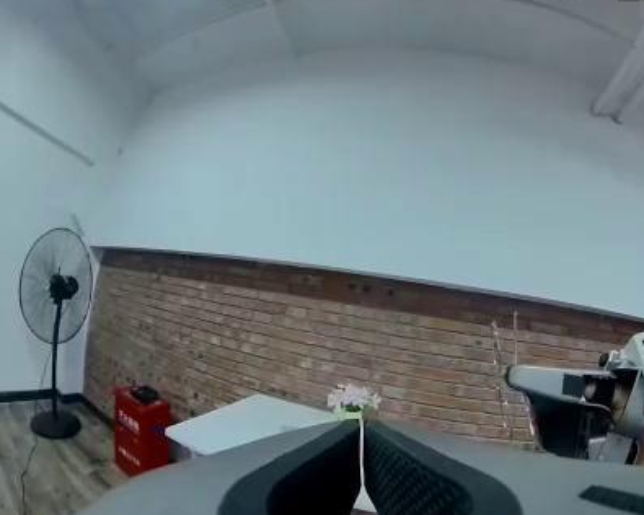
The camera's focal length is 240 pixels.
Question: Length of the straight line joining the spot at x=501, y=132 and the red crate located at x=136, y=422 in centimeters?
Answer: About 248.4 cm.

